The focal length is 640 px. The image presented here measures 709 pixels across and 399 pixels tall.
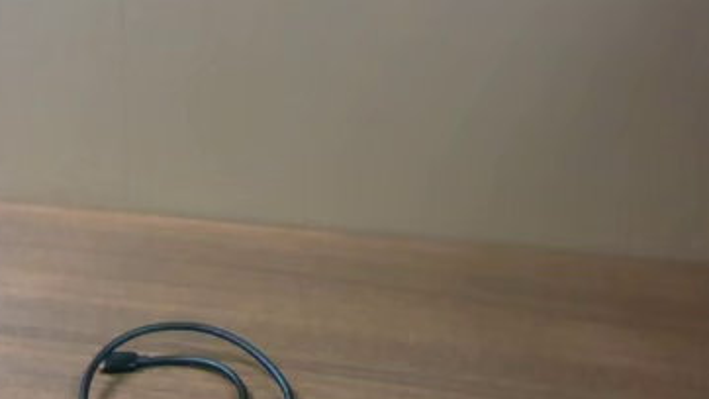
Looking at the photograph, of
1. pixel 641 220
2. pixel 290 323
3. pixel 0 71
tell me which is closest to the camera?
pixel 290 323

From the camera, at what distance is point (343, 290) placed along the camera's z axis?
0.53m

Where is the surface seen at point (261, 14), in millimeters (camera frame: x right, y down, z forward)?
(-83, -162, 568)

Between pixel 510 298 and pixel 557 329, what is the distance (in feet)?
0.16

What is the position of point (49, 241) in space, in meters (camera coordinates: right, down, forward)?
(-0.279, 0.038, 0.552)

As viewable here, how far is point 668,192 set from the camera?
627 millimetres

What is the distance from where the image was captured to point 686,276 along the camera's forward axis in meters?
0.62

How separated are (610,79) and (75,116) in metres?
0.49

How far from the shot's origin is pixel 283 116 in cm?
60.1

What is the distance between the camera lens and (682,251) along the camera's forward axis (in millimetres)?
647

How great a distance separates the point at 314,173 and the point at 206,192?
0.362 ft

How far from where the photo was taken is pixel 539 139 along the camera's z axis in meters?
0.61

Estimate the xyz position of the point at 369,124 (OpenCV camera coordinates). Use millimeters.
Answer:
(12, -69, 604)

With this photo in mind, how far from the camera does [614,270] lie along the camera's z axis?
2.004 ft

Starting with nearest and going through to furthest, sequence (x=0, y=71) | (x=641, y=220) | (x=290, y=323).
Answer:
1. (x=290, y=323)
2. (x=0, y=71)
3. (x=641, y=220)

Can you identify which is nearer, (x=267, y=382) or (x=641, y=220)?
(x=267, y=382)

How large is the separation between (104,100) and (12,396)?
0.32 metres

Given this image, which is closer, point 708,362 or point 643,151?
point 708,362

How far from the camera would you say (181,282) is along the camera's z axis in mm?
508

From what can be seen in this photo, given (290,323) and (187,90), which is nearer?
(290,323)

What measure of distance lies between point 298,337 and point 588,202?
328 mm

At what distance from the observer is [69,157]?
0.61 metres

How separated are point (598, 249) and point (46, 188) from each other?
55.7cm
